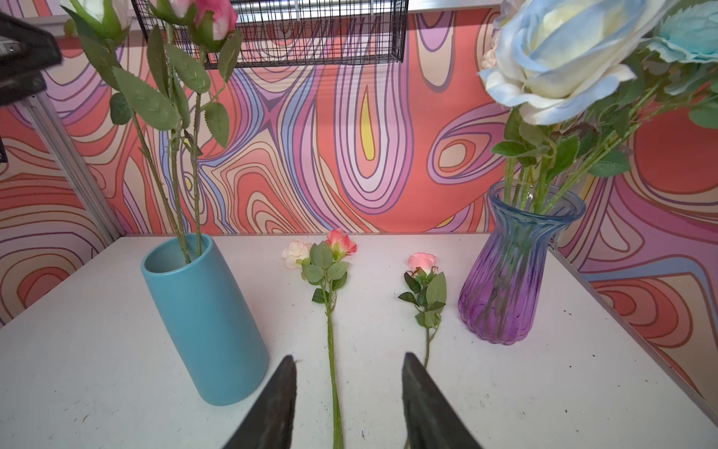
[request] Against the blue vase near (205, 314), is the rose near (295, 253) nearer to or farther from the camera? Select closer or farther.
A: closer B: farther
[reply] B
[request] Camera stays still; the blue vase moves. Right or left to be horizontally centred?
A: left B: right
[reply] B
